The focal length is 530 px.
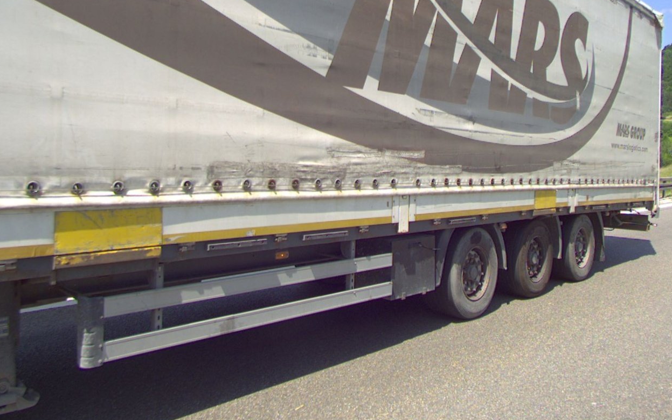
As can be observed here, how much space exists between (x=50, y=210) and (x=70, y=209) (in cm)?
9

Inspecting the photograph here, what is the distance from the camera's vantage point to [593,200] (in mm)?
7206

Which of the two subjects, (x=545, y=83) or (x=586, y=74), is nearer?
(x=545, y=83)

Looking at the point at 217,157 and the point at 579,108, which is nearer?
the point at 217,157

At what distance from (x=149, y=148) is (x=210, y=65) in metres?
0.60

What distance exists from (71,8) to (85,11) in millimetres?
71

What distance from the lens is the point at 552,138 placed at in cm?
617

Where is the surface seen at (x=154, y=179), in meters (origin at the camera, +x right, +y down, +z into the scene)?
(-0.98, -0.16, 2.84)

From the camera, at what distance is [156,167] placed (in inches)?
113

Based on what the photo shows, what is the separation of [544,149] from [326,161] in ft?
10.9

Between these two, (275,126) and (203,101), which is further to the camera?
(275,126)

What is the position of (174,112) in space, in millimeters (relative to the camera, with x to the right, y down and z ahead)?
(-904, -523, 2924)

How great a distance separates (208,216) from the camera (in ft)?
10.2

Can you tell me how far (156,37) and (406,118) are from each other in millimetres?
2165

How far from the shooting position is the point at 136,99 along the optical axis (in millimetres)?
2781

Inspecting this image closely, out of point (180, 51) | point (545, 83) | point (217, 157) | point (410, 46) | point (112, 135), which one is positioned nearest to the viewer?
point (112, 135)

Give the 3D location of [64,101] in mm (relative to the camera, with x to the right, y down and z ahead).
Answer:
(-1305, -501, 2495)

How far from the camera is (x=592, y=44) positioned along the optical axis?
22.6 ft

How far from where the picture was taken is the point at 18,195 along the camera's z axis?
7.88 feet

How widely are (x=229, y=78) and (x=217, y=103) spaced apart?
164 millimetres

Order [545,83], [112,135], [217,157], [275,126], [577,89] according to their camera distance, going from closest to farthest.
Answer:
[112,135] < [217,157] < [275,126] < [545,83] < [577,89]

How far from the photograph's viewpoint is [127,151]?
9.03ft

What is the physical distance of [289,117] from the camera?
3.49 m
